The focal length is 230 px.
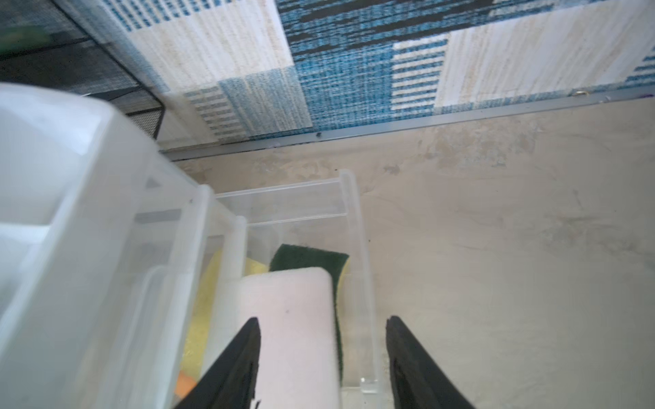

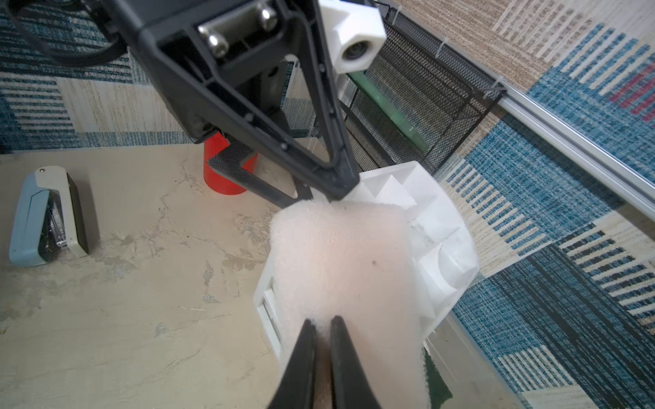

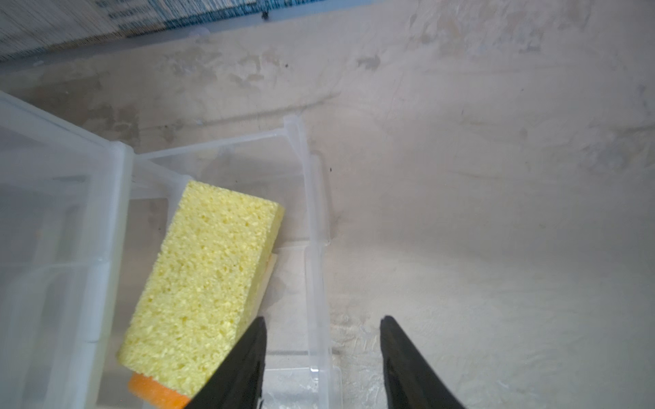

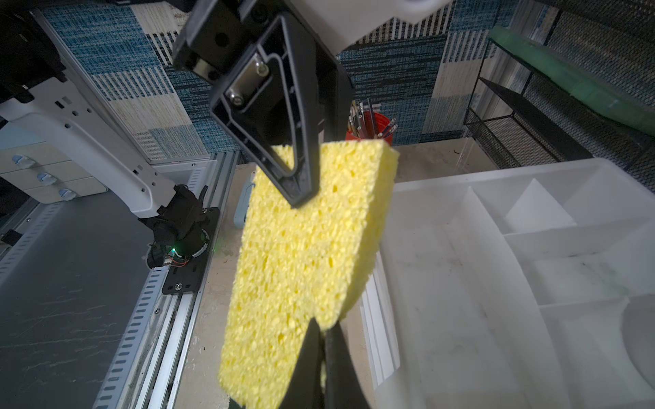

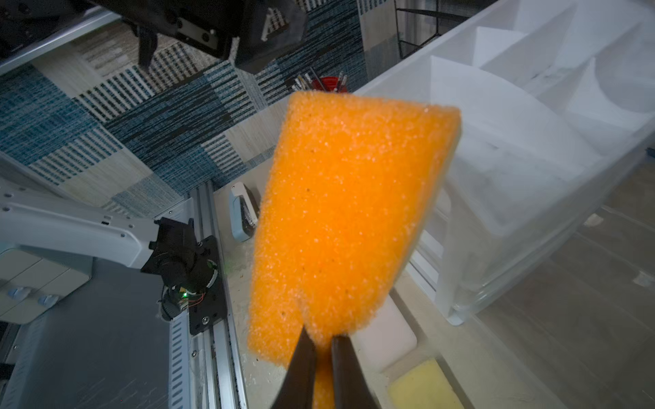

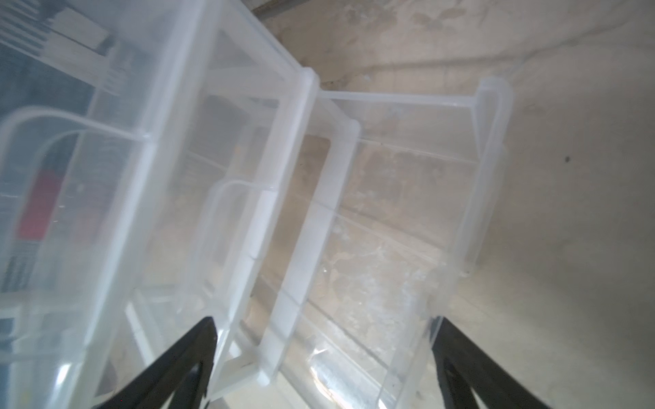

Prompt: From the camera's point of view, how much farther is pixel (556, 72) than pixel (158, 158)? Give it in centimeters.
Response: About 4.2 cm.

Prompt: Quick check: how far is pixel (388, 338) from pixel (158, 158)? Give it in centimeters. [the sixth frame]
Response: ~16.6 cm

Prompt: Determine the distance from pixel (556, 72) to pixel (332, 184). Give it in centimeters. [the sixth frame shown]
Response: About 16.0 cm, straight-line.

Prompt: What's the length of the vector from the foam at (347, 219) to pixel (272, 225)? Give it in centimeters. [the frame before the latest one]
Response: It comes to 3.4 cm.

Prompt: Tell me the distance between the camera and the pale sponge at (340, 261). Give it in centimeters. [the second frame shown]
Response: About 11.3 cm.

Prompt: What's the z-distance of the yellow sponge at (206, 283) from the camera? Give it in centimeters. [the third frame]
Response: Around 15.6 cm.

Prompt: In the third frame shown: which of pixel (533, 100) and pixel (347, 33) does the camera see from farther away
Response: Pixel (347, 33), it's more distant.

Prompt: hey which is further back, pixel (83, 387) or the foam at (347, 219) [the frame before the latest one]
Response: Pixel (83, 387) lies farther out.

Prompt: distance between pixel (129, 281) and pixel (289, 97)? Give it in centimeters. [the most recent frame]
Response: It comes to 12.3 cm.

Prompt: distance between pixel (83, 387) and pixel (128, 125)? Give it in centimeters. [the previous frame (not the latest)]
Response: That's roughly 50.9 cm.

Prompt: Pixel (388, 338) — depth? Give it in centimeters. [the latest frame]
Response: That's 15.9 cm.

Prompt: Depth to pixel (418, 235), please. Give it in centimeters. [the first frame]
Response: 29.4 cm from the camera.

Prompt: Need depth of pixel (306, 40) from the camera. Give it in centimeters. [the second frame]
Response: Maybe 9.7 cm.

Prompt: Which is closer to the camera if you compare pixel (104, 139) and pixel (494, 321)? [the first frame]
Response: Going with pixel (104, 139).

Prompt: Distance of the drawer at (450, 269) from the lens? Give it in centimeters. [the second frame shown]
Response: About 31.1 cm from the camera.

